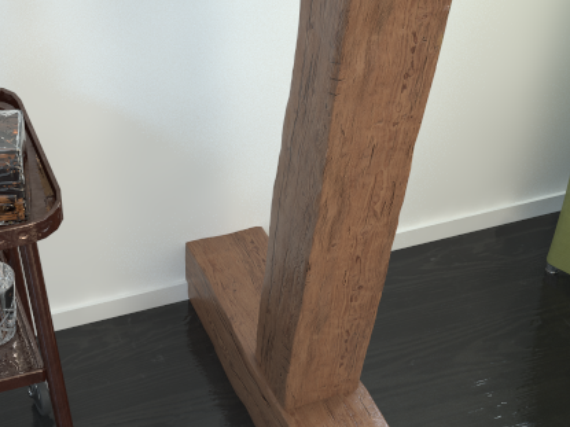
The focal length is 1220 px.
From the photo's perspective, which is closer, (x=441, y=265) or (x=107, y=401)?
(x=107, y=401)

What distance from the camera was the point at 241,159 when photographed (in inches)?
99.1

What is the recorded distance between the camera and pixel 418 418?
2.43 m

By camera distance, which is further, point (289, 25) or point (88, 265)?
point (88, 265)

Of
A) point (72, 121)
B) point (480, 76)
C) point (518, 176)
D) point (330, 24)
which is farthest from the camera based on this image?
point (518, 176)

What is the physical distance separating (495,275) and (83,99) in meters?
1.04

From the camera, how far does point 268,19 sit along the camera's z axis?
2342 mm

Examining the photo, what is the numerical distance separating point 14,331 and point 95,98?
523 millimetres

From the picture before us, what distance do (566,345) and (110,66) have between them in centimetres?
111

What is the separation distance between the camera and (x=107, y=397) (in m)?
2.43

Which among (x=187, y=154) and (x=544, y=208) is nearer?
(x=187, y=154)

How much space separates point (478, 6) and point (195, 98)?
0.61m

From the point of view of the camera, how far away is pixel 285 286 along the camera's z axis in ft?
6.79

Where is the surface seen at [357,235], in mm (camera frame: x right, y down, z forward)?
(112, 34, 1937)

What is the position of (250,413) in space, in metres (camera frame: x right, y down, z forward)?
(-0.07, 0.39, 2.40)

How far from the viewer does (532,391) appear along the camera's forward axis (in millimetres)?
2500

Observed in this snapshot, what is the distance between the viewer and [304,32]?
1.75 meters

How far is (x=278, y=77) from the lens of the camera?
7.97 ft

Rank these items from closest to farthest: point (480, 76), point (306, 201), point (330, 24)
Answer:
point (330, 24)
point (306, 201)
point (480, 76)

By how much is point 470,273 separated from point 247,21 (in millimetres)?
830

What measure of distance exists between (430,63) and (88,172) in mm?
896

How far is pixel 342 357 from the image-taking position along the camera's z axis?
2.17 m

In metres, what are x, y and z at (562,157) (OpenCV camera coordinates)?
(0.63, -0.13, 2.89)
